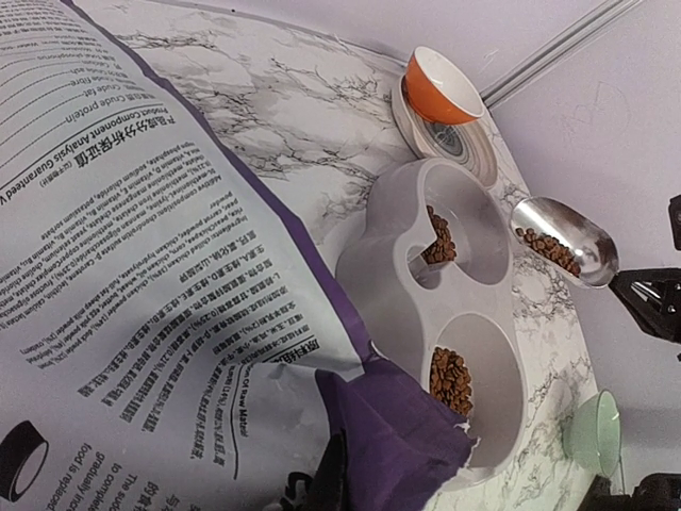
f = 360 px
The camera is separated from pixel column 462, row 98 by 42.1 cm.
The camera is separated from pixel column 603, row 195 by 52.2 cm.
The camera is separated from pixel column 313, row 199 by 28.4 cm.
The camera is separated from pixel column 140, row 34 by 24.1 cm.
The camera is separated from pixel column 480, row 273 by 33.8 cm.
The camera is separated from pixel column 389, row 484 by 6.7 cm.
